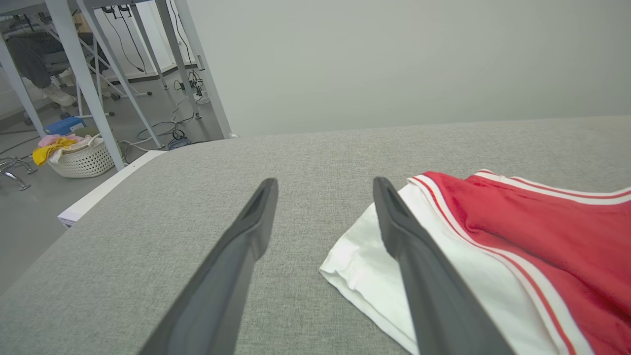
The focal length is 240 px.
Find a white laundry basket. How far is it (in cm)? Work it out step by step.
Location: (86, 161)
Endpoints: (74, 150), (88, 177)
Apparent size = sqrt((88 - 74)^2 + (177 - 150)^2) = 30 px
Actual size ≈ 13.2 cm
Distance = focal length * actual size / apparent size = 240 * 13.2 / 30 = 105.6 cm
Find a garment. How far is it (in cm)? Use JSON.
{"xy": [533, 240], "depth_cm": 15.4}
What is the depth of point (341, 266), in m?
0.17
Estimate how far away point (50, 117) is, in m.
1.89
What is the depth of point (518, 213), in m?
0.18
